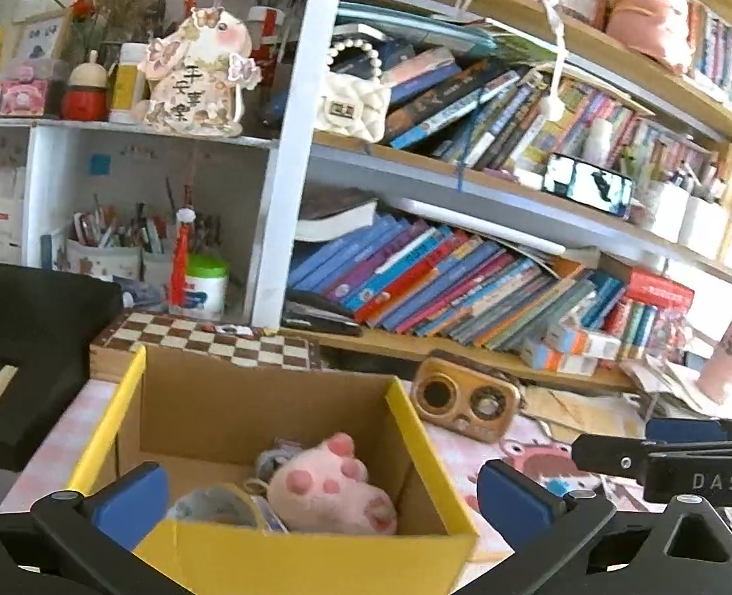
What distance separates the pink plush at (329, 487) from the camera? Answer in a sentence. That's 0.360 m.
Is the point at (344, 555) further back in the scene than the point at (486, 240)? no
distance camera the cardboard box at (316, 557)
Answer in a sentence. That's 0.240 m.
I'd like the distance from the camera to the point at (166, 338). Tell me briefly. About 0.591 m.
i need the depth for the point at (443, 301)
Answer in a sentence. It's 0.830 m away.
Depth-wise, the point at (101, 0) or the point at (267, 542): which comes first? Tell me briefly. Should be the point at (267, 542).
